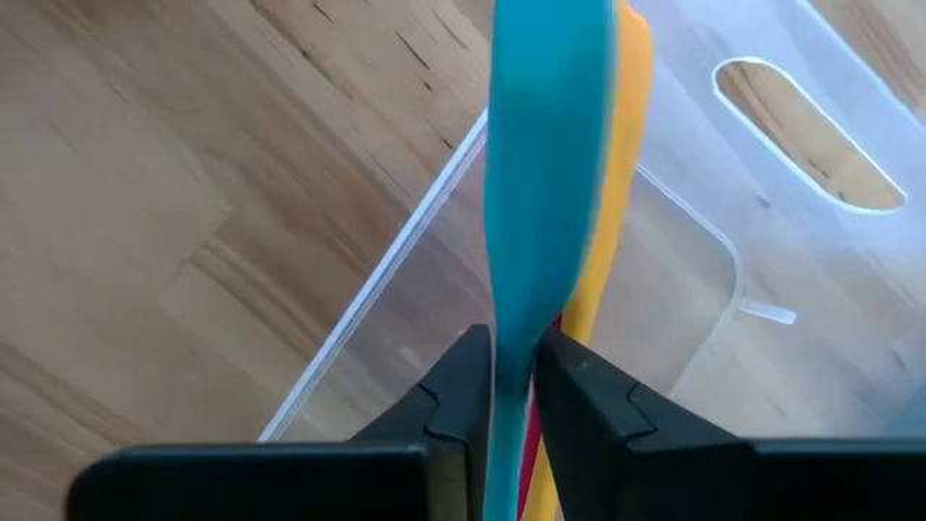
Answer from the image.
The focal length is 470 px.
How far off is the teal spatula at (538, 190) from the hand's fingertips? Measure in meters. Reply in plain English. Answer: approx 0.04 metres
